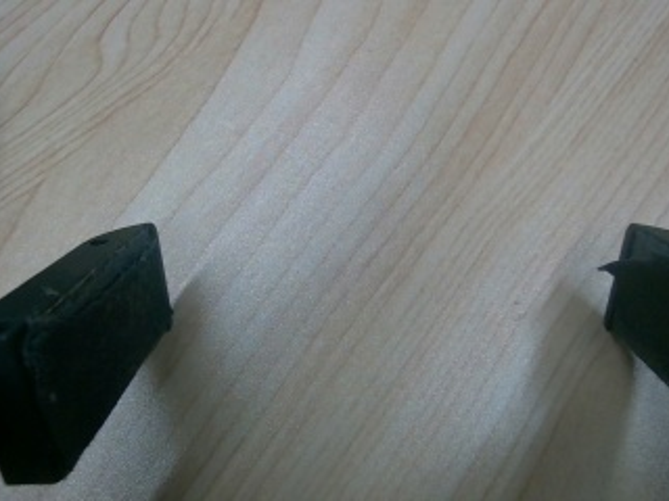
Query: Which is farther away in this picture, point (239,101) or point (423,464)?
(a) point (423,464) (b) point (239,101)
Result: (b) point (239,101)
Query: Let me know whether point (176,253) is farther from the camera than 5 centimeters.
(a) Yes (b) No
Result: (a) Yes
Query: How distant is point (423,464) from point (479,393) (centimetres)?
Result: 1.8 centimeters
